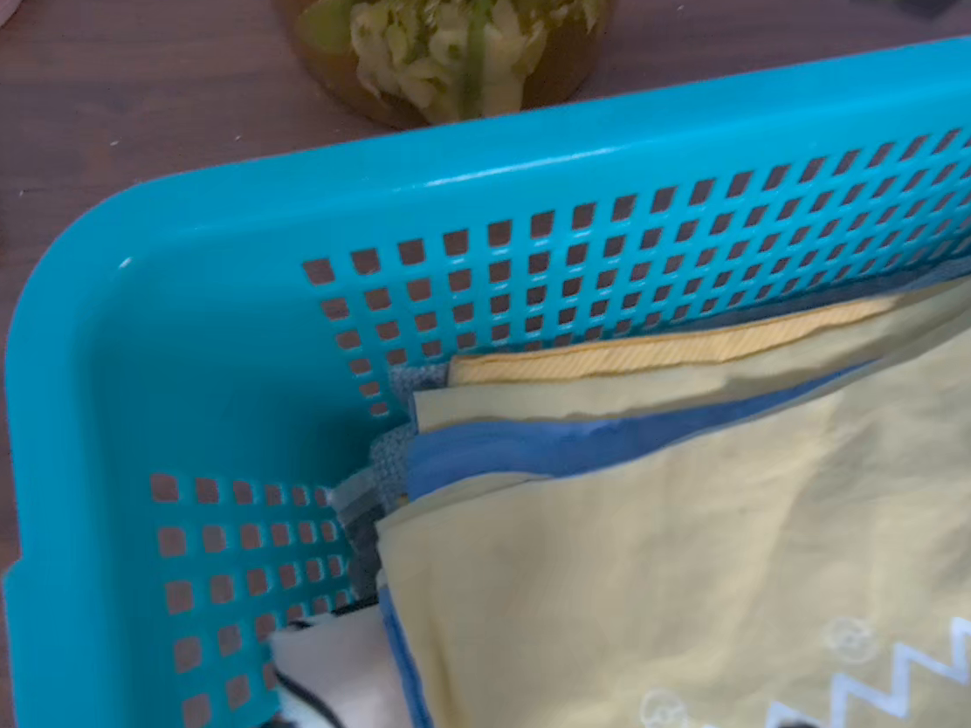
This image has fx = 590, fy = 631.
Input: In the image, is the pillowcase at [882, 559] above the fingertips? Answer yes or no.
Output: Yes
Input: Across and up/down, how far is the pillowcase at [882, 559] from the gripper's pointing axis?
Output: 9.5 cm right, 2.8 cm down
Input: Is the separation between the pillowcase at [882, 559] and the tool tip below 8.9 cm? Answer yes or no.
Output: No
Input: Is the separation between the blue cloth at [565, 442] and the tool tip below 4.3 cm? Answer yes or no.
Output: No
